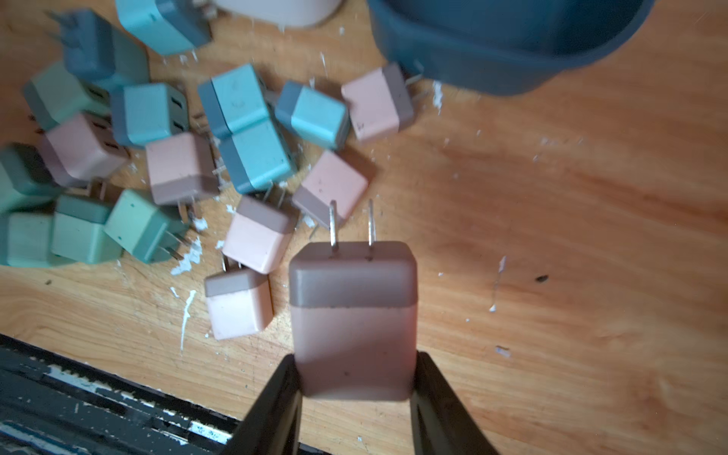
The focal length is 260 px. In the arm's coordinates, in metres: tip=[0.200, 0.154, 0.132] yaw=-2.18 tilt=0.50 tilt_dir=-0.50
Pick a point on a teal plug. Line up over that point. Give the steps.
Teal plug: pixel (148, 228)
Where the gripper would land: (357, 367)
Error right in the picture ≈ -0.167 m
Error up in the picture ≈ 0.048 m
Picture right, in the arm's axes = (cos(yaw), sin(yaw)) = (cos(-2.18), sin(-2.18)) = (-0.572, -0.820)
Picture up, in the arm's axes = (-sin(yaw), cos(yaw)) = (0.820, -0.572)
Move = error right × picture right + error up × picture up = -0.167 × (-0.572, -0.820) + 0.048 × (0.820, -0.572) = (0.135, 0.109) m
Target = tip + move = (0.200, 0.154) + (0.135, 0.109) = (0.335, 0.263) m
Length of the move = √(0.135² + 0.109²) = 0.174 m
Lined up before moving (within 0.02 m)? 0.174 ≥ 0.02, so no
